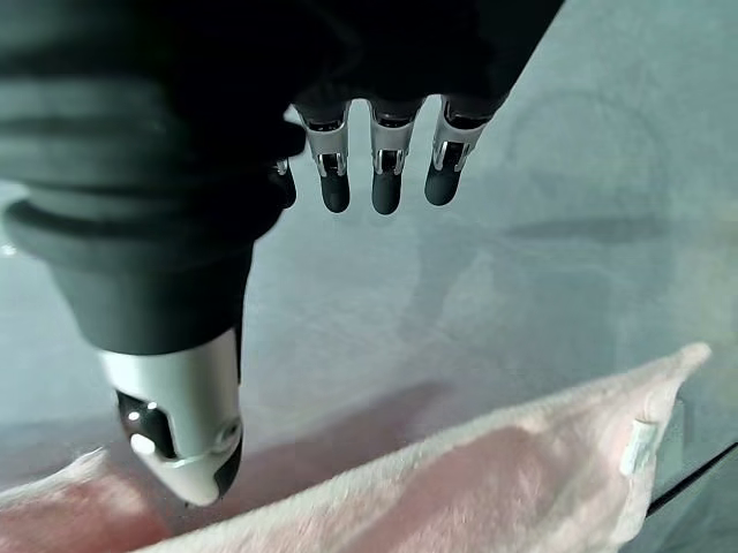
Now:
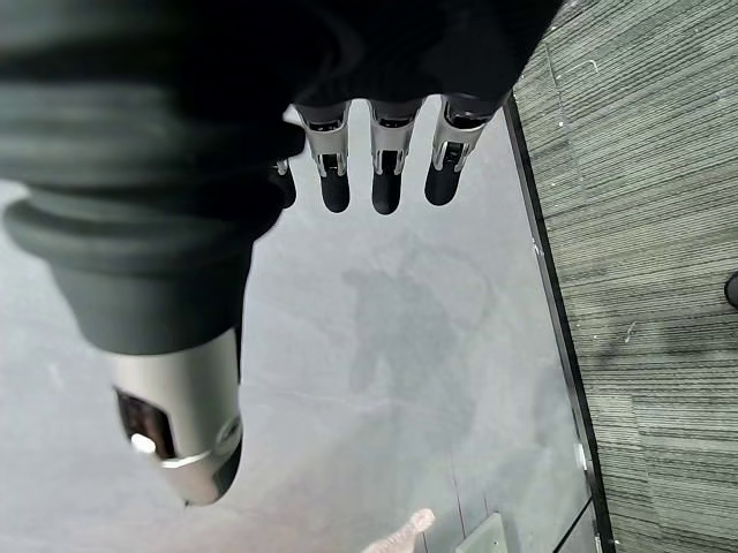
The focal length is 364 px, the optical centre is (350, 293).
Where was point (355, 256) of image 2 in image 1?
[559, 105]
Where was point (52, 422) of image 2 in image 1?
[297, 250]
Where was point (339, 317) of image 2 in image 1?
[533, 178]
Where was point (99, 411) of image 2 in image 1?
[328, 246]
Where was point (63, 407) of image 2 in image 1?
[304, 239]
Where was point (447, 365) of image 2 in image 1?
[643, 246]
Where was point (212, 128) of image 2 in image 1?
on the gripper
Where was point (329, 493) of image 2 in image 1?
[504, 350]
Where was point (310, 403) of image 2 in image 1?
[495, 266]
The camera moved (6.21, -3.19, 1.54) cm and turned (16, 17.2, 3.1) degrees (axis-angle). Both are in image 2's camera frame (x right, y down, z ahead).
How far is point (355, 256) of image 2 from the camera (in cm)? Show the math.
Same point in image 1: (559, 105)
Lens distortion: small
With the camera's turn undone = (559, 105) rotated by (-16, -17.2, -3.1) degrees = (414, 227)
Parallax in x = 414 - 355 = 59 px
Pixels from centre = 414 - 350 = 64 px
Depth = (focal length * move right - pixels from centre * move ahead) / parallax = (364 * 6.21 - 64 * 1.54) / 59 = (2260.44 - 98.56) / 59 = 2161.88 / 59 = 36.6 cm
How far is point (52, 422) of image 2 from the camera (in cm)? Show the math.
Same point in image 1: (297, 250)
Lens distortion: small
With the camera's turn undone = (297, 250) rotated by (-16, -17.2, -3.1) degrees = (175, 360)
Parallax in x = 175 - 52 = 123 px
Pixels from centre = 175 - 350 = -175 px
Depth = (focal length * move right - pixels from centre * move ahead) / parallax = (364 * 6.21 - (-175) * 1.54) / 123 = (2260.44 - (-269.5)) / 123 = 2529.94 / 123 = 20.6 cm
